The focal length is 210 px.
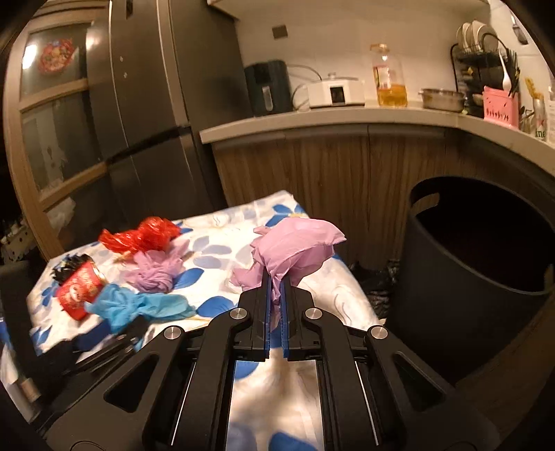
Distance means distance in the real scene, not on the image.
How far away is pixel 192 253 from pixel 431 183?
0.36 meters

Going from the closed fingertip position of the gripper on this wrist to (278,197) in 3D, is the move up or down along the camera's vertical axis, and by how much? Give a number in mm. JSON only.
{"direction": "up", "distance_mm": 88}

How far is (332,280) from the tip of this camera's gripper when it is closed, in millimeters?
120

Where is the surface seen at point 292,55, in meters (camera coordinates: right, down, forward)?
(0.102, -0.969, 0.955)

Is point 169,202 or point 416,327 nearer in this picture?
point 416,327

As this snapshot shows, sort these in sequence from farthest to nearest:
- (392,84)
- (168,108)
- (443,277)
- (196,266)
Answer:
(392,84) → (168,108) → (196,266) → (443,277)

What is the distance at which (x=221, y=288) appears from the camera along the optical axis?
22.9 cm

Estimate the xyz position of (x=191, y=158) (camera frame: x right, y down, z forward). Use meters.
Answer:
(-0.327, -0.245, 0.755)

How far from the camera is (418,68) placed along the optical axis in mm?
754

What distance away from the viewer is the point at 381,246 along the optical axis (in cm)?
82.2

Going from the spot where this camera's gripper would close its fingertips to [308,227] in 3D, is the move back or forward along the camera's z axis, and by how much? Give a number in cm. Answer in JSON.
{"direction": "forward", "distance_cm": 1.9}

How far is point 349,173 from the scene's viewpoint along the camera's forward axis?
709mm

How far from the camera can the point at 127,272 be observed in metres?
0.26

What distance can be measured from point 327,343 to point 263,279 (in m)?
0.06

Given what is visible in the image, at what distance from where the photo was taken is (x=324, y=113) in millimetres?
615

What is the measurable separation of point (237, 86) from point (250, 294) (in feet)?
4.06

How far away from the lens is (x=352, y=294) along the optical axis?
0.20 m

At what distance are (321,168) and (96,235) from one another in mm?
1376

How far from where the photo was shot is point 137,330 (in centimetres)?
14.1

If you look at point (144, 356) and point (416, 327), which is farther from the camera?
point (416, 327)

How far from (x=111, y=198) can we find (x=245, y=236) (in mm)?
1274

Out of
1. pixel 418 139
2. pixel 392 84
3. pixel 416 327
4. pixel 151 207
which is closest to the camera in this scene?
pixel 416 327

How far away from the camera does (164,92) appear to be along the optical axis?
0.60 meters

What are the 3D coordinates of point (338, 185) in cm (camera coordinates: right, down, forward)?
(23.1, -13.1, 74.5)

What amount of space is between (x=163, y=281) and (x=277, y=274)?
0.17 meters

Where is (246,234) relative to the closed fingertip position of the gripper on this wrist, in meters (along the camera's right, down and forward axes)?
(-0.048, -0.013, 0.219)

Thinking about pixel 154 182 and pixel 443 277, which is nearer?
pixel 443 277
